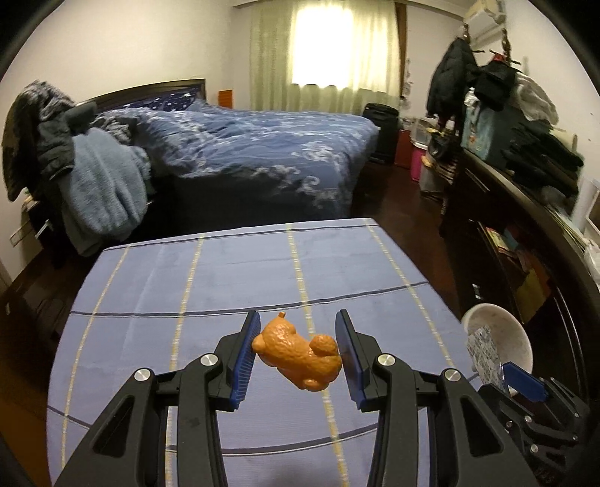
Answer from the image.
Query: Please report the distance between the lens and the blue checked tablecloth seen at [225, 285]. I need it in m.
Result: About 0.302 m.
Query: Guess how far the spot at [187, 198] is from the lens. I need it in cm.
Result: About 66.9 cm.
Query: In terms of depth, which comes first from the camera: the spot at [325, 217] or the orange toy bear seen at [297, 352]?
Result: The orange toy bear seen at [297, 352].
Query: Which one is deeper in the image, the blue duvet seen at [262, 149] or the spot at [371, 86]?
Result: The spot at [371, 86].
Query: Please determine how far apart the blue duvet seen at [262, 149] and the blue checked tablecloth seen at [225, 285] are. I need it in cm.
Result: About 48.4 cm.
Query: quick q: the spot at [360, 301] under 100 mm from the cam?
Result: No.
